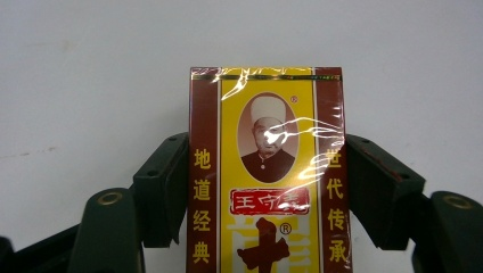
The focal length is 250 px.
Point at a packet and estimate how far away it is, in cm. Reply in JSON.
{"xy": [269, 225], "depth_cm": 8.3}
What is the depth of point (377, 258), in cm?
11.7
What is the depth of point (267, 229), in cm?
8.2
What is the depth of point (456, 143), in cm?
13.6
